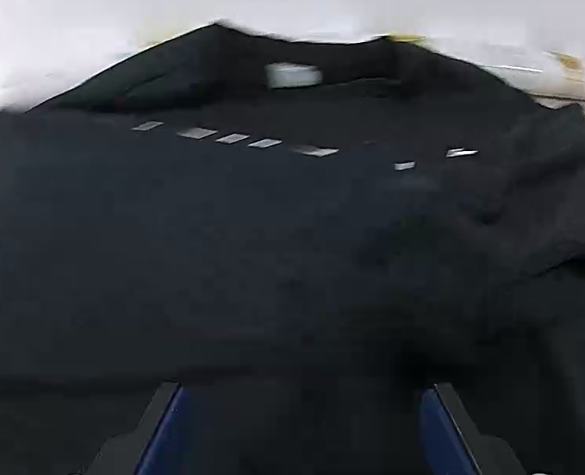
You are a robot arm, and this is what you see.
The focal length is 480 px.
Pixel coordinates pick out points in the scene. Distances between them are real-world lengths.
point x=222, y=464 distance from point x=237, y=385: 4 centimetres.
camera depth of point x=67, y=402: 20 centimetres.
point x=183, y=8 z distance from camera: 38 centimetres.
nearer of point x=519, y=263 and point x=318, y=422: Point x=318, y=422.
camera depth of point x=320, y=165: 33 centimetres.
